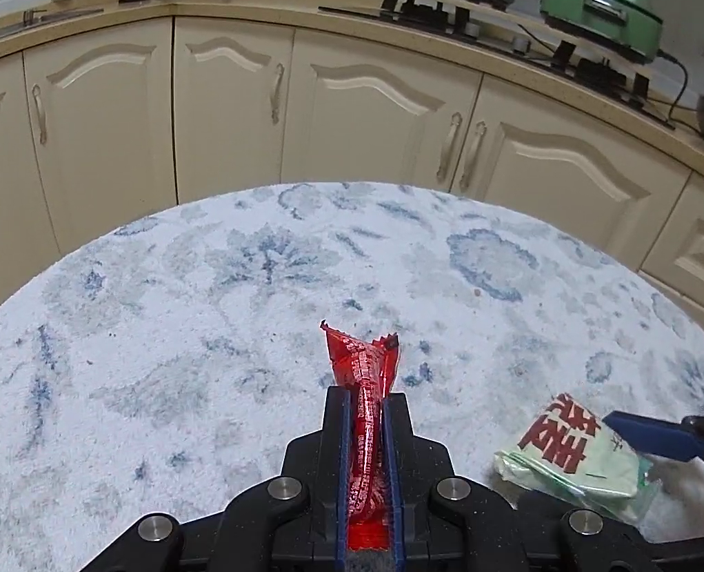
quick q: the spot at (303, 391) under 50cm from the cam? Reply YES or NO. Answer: YES
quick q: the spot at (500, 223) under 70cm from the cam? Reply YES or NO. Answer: YES
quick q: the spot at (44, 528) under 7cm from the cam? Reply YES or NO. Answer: NO
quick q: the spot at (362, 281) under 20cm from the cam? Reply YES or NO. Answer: NO
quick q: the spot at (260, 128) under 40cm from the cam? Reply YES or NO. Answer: NO
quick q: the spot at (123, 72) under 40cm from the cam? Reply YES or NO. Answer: NO
